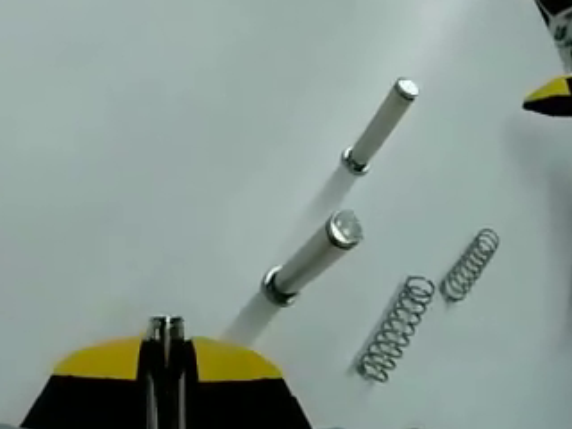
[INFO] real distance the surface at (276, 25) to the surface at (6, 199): 8.4 inches
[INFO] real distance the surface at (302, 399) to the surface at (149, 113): 6.1 inches
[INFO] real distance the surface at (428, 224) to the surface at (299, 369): 4.3 inches
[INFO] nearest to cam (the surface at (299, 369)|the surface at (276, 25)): The surface at (299, 369)
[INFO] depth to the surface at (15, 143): 5.7 inches
